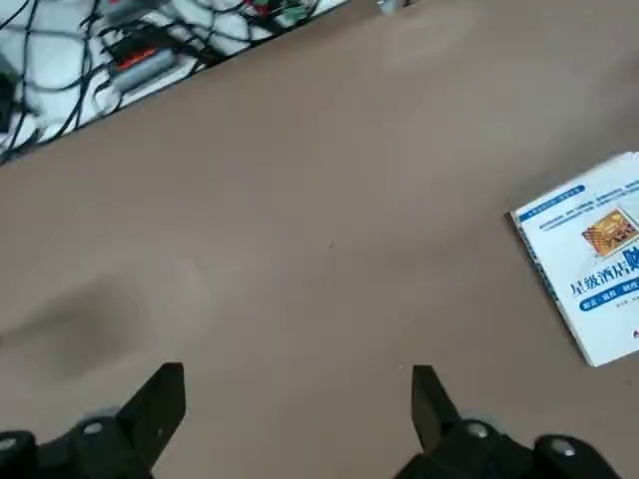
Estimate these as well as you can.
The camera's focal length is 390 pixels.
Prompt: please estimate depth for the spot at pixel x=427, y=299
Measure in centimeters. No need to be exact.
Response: 54

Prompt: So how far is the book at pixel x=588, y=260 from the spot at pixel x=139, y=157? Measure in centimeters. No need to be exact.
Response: 63

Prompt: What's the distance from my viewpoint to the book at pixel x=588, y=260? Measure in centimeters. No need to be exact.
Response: 50

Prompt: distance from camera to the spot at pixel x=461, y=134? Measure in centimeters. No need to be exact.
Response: 53

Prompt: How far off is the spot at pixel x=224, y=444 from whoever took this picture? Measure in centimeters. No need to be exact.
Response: 56

